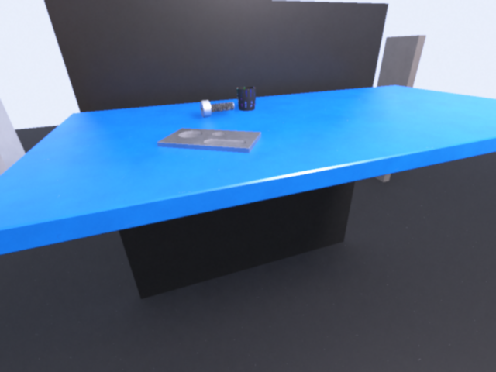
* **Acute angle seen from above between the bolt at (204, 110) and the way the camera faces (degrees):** 68
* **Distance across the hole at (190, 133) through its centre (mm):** 42
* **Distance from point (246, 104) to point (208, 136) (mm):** 244
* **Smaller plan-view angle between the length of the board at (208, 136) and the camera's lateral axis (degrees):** 15
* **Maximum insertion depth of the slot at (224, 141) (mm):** 3
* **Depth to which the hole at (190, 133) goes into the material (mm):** 5
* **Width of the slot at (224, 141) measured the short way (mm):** 26
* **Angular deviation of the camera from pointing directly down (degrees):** 62
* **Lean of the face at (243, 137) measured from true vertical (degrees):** 88
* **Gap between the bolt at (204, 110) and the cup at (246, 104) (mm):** 32
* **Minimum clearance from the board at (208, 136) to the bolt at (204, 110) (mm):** 105
